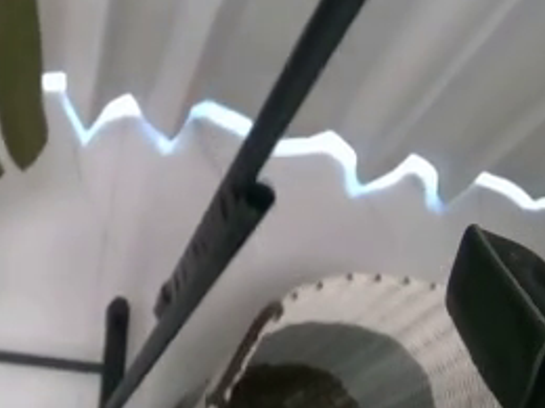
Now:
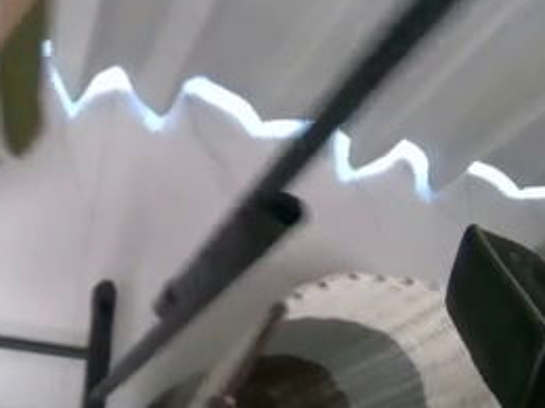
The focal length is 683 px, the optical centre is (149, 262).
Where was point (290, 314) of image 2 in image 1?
[289, 317]
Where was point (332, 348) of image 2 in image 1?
[339, 354]
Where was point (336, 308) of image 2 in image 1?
[338, 311]
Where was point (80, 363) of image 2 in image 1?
[95, 378]
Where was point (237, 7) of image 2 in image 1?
[237, 31]
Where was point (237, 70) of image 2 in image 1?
[243, 92]
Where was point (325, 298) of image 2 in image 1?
[325, 300]
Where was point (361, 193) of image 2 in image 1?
[371, 207]
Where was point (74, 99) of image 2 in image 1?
[86, 126]
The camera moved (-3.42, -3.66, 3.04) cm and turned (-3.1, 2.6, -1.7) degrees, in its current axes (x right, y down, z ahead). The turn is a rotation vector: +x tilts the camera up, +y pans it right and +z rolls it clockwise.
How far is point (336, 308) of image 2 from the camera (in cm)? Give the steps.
Same point in image 1: (338, 311)
Lens distortion: small
With the camera's turn undone = (338, 311) rotated by (3.1, -2.6, 1.7) degrees = (304, 279)
Shift in x = 304 − 336 = -32 px
Pixels from centre = 304 − 149 = 155 px
Depth = (focal length × move right − pixels from centre × move ahead) / shift = (683 × (-3.42) − 155 × 3.04) / (-32) = (-2335.86 − 471.2) / (-32) = -2807.06 / (-32) = 87.7 cm
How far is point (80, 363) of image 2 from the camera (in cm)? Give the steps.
Same point in image 1: (95, 378)
Lens distortion: small
With the camera's turn undone = (95, 378) rotated by (3.1, -2.6, 1.7) degrees = (61, 339)
Shift in y = 339 − 363 = -24 px
Pixels from centre = 339 − 262 = 77 px
Depth = (focal length × move down − pixels from centre × move ahead) / shift = (683 × (-3.66) − 77 × 3.04) / (-24) = (-2499.78 − 234.08) / (-24) = -2733.86 / (-24) = 113.9 cm
